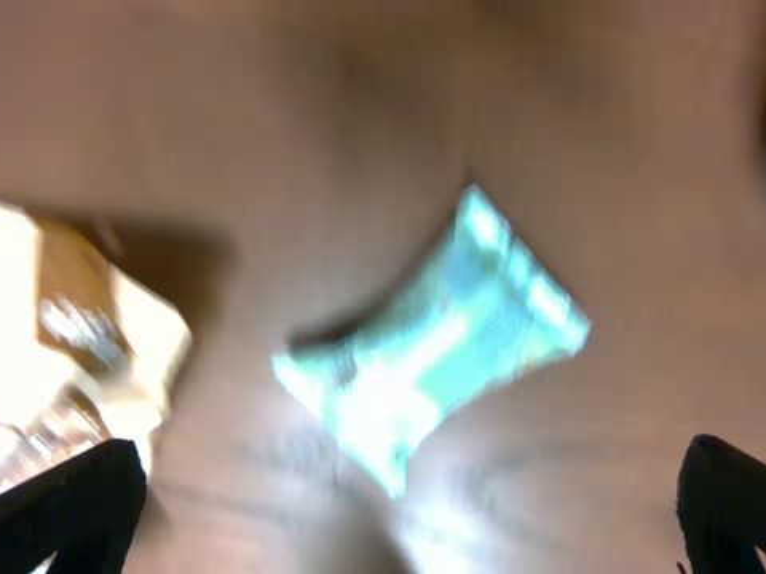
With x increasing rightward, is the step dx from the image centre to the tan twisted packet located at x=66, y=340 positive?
No

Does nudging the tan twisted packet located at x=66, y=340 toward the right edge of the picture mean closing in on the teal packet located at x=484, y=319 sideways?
Yes

